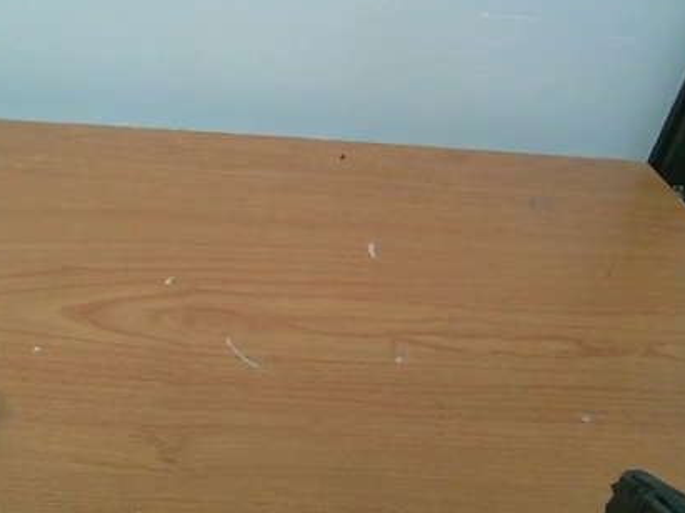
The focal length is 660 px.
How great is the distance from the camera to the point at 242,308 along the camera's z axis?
296mm

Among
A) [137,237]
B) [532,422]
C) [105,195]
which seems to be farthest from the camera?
[105,195]

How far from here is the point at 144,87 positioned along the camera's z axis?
0.454m

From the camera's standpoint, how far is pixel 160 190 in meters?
0.370

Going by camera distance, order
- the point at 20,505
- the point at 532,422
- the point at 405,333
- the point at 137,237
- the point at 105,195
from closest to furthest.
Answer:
the point at 20,505 < the point at 532,422 < the point at 405,333 < the point at 137,237 < the point at 105,195

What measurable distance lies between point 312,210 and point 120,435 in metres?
0.182

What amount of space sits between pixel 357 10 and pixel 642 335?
26.6cm

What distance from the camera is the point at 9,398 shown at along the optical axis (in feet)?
0.770

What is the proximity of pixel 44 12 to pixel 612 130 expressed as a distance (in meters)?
0.411

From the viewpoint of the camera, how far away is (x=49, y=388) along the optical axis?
241 mm

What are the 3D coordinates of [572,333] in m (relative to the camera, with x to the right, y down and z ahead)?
(0.105, 0.036, 0.313)

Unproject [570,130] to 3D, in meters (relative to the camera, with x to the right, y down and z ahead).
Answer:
(0.167, -0.092, 0.501)

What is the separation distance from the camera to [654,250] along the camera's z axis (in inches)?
15.07

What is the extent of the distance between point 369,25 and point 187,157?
0.497 ft

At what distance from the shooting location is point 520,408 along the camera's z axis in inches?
10.59

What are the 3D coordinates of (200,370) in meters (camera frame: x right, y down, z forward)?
(-0.058, 0.047, 0.261)

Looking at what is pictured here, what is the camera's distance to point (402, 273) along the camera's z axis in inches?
13.15

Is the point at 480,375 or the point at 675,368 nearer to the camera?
the point at 480,375

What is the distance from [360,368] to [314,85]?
254 millimetres

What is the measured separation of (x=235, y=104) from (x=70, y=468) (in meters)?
0.312

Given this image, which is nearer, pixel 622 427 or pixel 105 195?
pixel 622 427

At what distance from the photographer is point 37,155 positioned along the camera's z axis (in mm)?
386

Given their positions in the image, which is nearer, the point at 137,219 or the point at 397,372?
the point at 397,372
